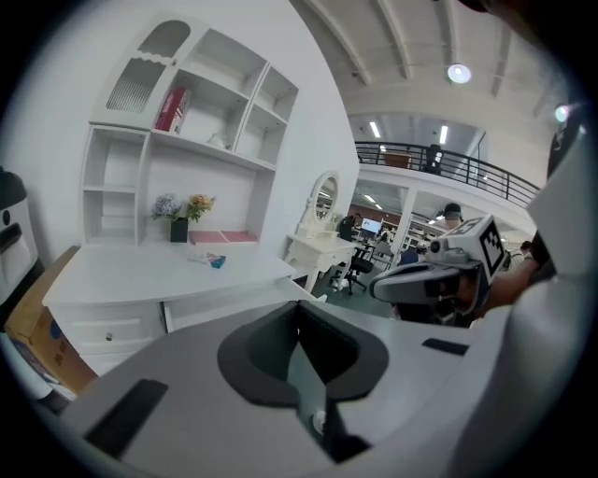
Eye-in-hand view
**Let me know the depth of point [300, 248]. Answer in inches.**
around 55.9 inches

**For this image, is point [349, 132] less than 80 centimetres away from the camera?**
no

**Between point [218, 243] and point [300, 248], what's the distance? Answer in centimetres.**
around 82.7 centimetres

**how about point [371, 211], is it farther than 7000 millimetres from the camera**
no

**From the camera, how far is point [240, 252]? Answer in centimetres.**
around 76.3 centimetres

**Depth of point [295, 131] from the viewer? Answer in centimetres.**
around 112.6 centimetres

